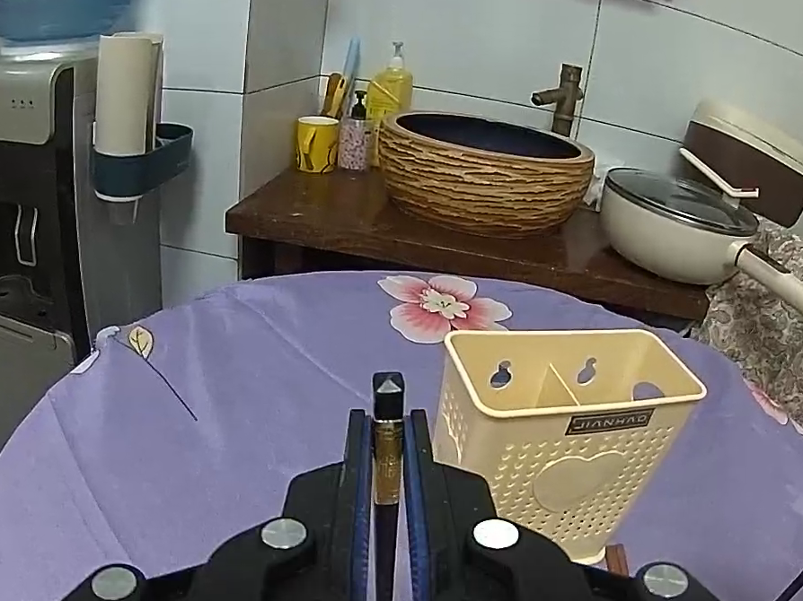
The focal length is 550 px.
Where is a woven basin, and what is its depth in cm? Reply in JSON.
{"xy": [484, 171], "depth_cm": 78.4}
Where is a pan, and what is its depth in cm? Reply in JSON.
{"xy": [682, 234], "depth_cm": 72.9}
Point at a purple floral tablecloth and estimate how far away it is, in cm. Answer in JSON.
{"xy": [224, 467], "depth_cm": 37.7}
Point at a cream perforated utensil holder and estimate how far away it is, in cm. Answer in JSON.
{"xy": [569, 442], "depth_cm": 25.7}
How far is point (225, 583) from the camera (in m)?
0.066
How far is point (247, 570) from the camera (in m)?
0.069
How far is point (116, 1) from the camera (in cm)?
70.1
